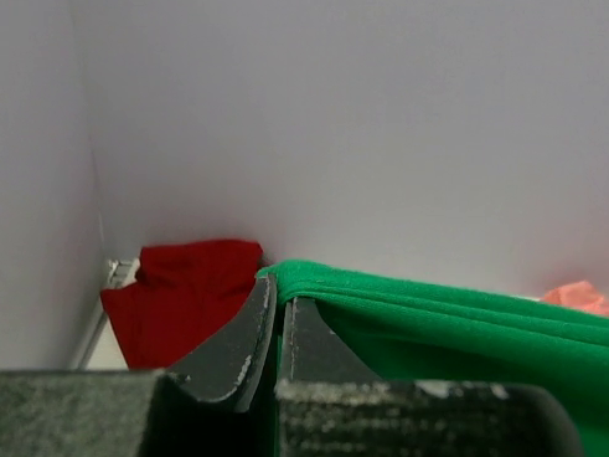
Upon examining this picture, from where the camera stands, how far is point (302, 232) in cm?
86.2

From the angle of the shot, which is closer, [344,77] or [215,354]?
[215,354]

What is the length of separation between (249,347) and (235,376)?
0.01 meters

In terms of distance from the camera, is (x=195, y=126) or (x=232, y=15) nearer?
(x=232, y=15)

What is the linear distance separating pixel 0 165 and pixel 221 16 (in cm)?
33.2

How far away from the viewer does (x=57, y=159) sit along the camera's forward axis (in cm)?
64.5

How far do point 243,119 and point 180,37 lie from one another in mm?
144

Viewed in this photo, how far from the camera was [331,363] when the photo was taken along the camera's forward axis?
8.2cm

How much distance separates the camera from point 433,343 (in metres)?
0.13

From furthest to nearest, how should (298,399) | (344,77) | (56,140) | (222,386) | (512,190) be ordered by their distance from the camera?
(512,190) → (344,77) → (56,140) → (222,386) → (298,399)

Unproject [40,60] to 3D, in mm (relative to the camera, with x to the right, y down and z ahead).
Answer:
(-315, -200, 573)

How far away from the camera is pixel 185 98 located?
718 millimetres

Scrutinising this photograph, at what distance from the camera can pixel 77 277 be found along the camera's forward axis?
750mm

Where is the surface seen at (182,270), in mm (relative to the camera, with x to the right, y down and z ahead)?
(-206, 70, 822)

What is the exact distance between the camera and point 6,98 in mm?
511

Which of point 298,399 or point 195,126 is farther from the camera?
point 195,126

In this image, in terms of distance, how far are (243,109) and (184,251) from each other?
0.27 metres

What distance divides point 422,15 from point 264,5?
210 mm

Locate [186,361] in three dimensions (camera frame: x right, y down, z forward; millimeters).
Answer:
(-20, 23, 82)

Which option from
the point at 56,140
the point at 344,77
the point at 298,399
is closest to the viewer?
the point at 298,399

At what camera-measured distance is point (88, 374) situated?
0.03 m

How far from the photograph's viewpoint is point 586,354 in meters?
0.12

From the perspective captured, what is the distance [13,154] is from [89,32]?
22.7 centimetres
